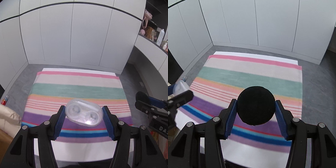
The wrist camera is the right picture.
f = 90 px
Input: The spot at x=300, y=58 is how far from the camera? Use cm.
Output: 107.7 cm
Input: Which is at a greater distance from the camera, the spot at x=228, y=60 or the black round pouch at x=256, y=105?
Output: the spot at x=228, y=60
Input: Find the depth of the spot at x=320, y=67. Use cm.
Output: 97.3 cm
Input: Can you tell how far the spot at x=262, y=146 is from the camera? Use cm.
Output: 25.8 cm
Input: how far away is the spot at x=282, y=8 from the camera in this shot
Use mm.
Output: 655 mm
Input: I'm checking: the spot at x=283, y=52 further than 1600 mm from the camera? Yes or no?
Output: no
